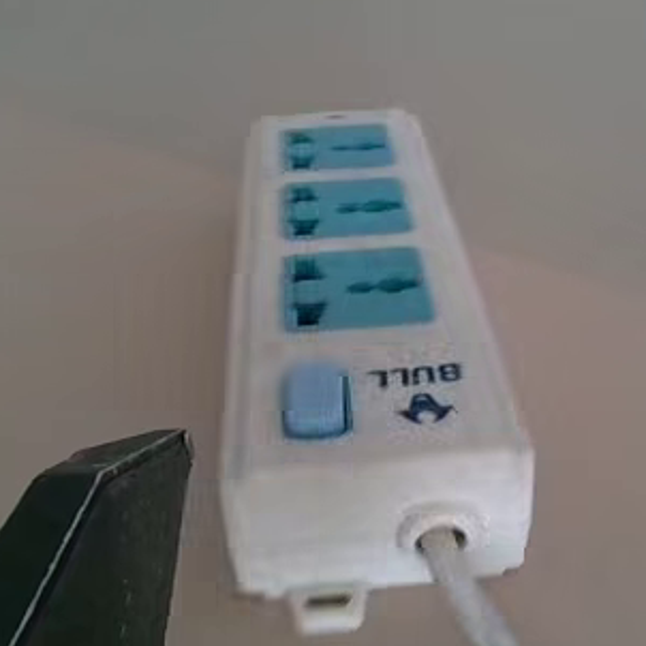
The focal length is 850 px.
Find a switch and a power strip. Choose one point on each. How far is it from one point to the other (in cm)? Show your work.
Switch: at (313, 386), depth ≈ 16.7 cm
Power strip: at (375, 435), depth ≈ 16.0 cm
Offset in the image plane ≈ 1.5 cm
Depth offset = 16.7 - 16.0 = 0.7 cm
Straight-line distance = √(offset in the image plane² + depth offset²) = √(1.5² + 0.7²) = 1.7 cm
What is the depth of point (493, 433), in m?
0.161
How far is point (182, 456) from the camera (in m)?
0.103
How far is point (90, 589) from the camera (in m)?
0.069
